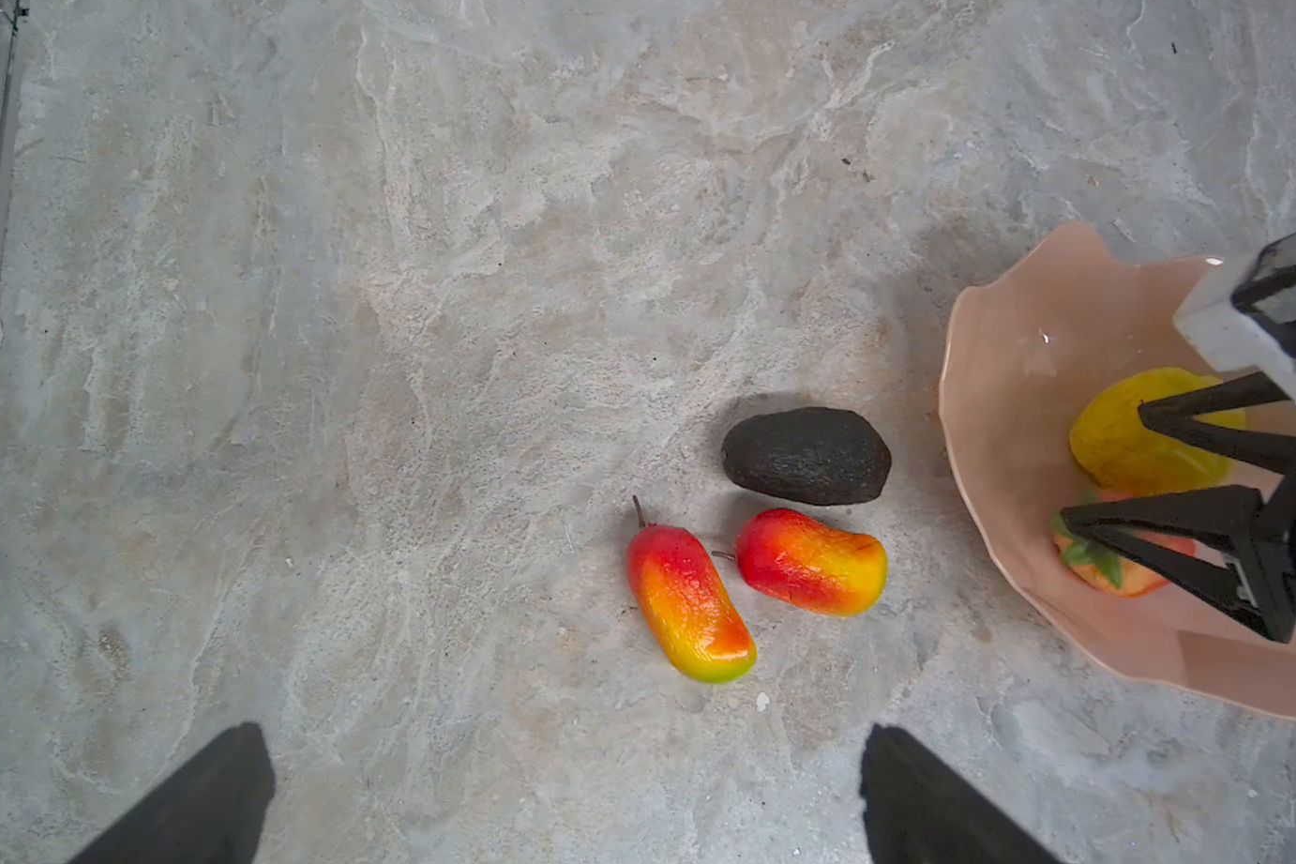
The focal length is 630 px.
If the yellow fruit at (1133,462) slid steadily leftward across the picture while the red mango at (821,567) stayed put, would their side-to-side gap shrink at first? Yes
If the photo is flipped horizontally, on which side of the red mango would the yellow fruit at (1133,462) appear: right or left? Left
